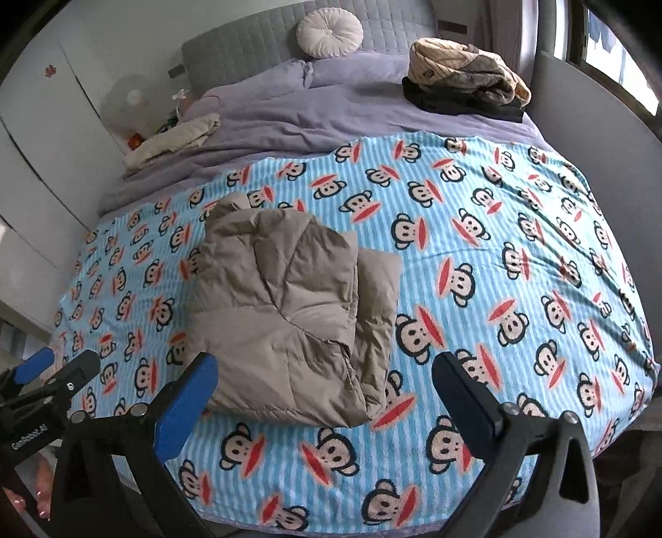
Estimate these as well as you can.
whats closer to the camera the spot at <401, 300> or the spot at <184, 227>
Answer in a sentence.
Out of the spot at <401, 300> and the spot at <184, 227>, closest to the camera is the spot at <401, 300>.
whats closer to the camera the spot at <415, 356> or the spot at <230, 173>
Answer in a sentence.
Out of the spot at <415, 356> and the spot at <230, 173>, closest to the camera is the spot at <415, 356>.
whats closer to the camera the spot at <209, 449> or the spot at <464, 236>
Answer in a sentence.
Out of the spot at <209, 449> and the spot at <464, 236>, closest to the camera is the spot at <209, 449>.
What's the distance to the spot at <396, 406> from the camera position? Answer in a sentence.
The image puts the spot at <396, 406> at a depth of 31.2 cm.
Using depth, how far is the spot at <415, 356> from the spot at <396, 406>? Answer in a sentence.
A straight line from the spot at <415, 356> to the spot at <396, 406> would be 8.0 cm long.
